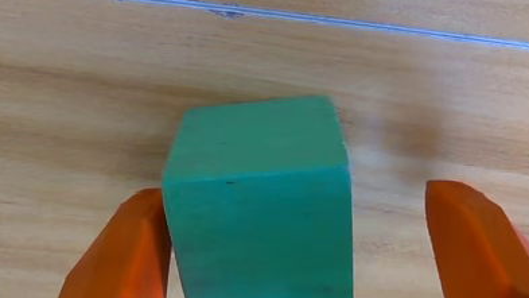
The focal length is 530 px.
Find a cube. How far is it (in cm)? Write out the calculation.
Location: (256, 185)
Endpoints: (167, 218), (350, 200)
Span in pixels = sqrt((350 - 167)^2 + (218 - 200)^2) = 184 px
Physical span: about 3.9 cm
Depth = focal length * physical span / span in pixels = 530 * 3.9 / 184 = 11.2 cm
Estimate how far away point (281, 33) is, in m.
0.136
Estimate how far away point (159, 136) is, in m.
0.150
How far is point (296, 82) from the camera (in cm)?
14.2
